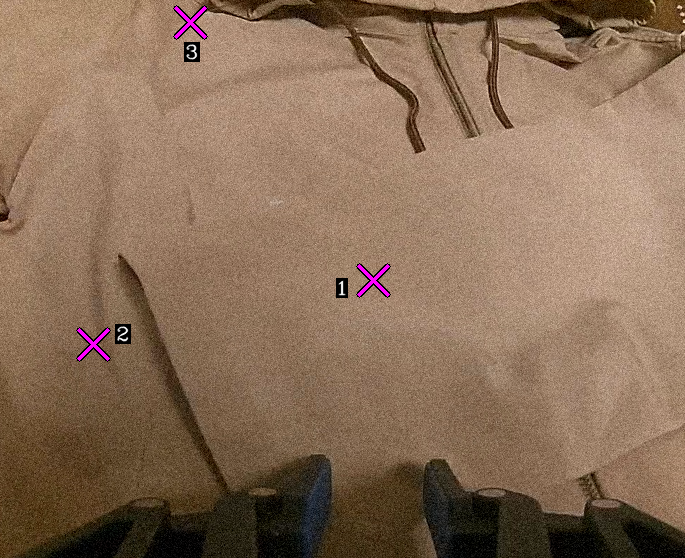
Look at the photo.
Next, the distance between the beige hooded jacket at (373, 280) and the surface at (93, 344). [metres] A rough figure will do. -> 0.10m
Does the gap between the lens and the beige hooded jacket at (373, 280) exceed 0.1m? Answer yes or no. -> Yes
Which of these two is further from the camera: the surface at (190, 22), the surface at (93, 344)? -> The surface at (190, 22)
